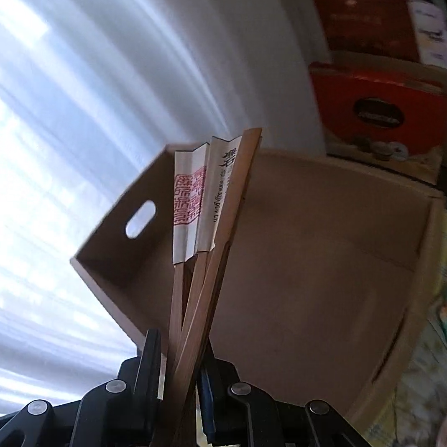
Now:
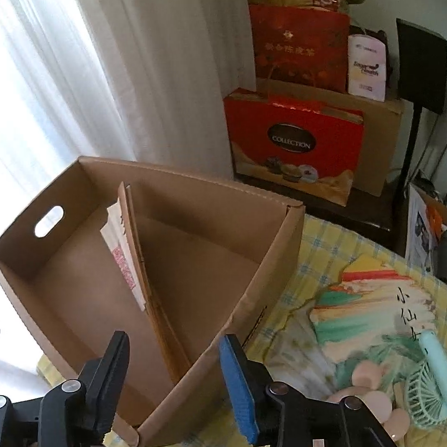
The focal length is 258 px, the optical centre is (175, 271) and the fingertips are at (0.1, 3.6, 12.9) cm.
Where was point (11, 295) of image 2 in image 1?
[106, 301]
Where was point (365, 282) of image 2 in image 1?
out of view
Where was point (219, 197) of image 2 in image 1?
[342, 185]
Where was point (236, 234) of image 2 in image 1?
[357, 226]
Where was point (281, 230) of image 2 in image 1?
[431, 227]
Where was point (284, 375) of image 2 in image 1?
[419, 382]
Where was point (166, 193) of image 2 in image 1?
[277, 182]
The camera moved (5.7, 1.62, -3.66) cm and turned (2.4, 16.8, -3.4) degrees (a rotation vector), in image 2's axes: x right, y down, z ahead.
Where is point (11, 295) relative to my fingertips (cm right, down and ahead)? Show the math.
Match in image 1: (106, 301)
Lens distortion: too large to triangulate
Depth: about 25.0 cm
Right of the camera: about -18.6 cm
Down from the camera: about 2.7 cm
From the fingertips = (right, down, depth) - fingertips = (-18.6, 2.7, 25.0) - (0.1, 3.6, 12.9) = (-18.7, -0.9, 12.1) cm
Between the fingers? no
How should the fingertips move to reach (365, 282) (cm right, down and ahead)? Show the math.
Match in image 1: out of view, so can't triangulate
Depth: about 25.1 cm
Right of the camera: about 23.2 cm
Down from the camera: about 1.3 cm
From the fingertips = (right, down, depth) - fingertips = (23.2, 1.3, 25.1) - (0.1, 3.6, 12.9) = (23.1, -2.3, 12.2) cm
Between the fingers? no
